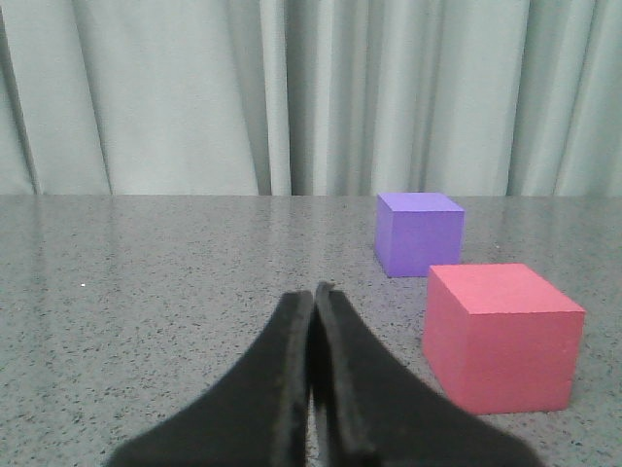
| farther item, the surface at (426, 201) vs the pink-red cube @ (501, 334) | the surface at (426, 201) |
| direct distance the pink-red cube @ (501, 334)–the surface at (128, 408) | 0.193 metres |
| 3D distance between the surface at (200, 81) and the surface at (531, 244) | 0.437 metres |
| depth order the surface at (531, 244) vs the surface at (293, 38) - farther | the surface at (293, 38) |
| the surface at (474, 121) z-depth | 0.658 metres |
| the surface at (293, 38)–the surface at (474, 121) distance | 0.271 metres |
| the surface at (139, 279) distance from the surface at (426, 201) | 0.254 metres |
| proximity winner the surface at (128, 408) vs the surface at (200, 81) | the surface at (128, 408) |
